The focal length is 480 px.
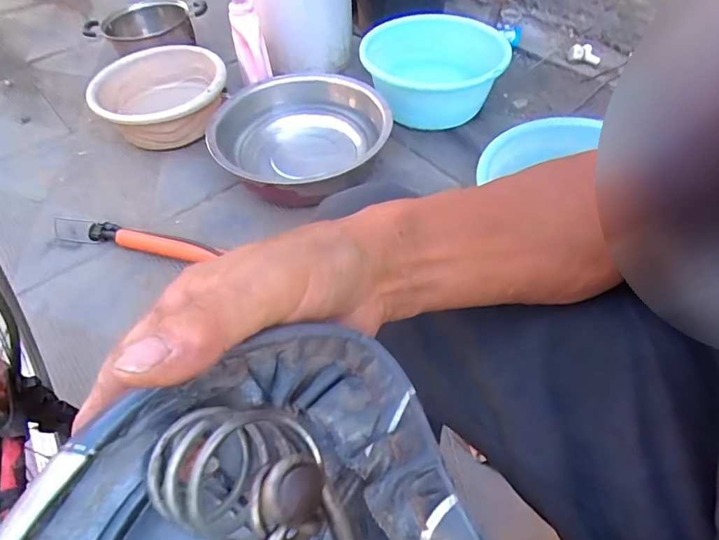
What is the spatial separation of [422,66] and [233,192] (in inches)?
23.05

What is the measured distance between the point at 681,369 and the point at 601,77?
119.3 cm

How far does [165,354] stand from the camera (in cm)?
14.9

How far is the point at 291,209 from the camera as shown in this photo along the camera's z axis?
3.356ft

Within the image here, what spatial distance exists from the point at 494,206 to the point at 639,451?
18.7 centimetres

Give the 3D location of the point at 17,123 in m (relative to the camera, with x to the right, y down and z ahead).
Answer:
(-0.809, -0.346, 1.141)

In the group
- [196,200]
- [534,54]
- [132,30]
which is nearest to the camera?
[196,200]

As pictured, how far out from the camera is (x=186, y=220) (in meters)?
0.991

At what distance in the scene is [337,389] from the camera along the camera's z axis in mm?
183

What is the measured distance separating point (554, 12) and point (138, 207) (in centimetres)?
128.9

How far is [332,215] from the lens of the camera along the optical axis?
107.0cm

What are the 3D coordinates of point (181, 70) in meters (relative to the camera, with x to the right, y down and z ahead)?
(-0.407, -0.457, 1.105)

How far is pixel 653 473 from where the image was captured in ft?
0.997

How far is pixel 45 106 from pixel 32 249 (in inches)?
17.05

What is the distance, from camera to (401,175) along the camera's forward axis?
108.1cm

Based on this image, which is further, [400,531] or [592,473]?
[592,473]

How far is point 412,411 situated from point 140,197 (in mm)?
984

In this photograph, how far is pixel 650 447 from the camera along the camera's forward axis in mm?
303

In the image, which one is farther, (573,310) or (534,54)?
(534,54)

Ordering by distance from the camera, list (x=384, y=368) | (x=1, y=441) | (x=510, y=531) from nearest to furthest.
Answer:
(x=384, y=368) < (x=1, y=441) < (x=510, y=531)

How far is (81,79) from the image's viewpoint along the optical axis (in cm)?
120.8

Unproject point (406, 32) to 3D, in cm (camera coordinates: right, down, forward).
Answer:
(11.3, -57.8, 117.6)

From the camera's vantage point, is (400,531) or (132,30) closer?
(400,531)
